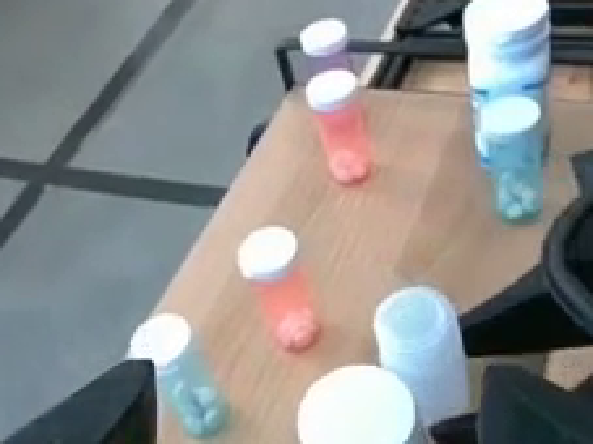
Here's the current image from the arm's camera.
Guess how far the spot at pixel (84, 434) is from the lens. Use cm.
I'd say 8.0 centimeters.
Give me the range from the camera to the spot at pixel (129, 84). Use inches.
The depth is 95.4 inches.
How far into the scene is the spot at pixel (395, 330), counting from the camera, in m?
I'd estimate 0.323 meters.
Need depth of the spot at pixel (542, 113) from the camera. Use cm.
Estimated at 41.5 centimeters.
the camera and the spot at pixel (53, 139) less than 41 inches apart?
no
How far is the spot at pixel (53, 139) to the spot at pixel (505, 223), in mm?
Looks like 2067 millimeters.
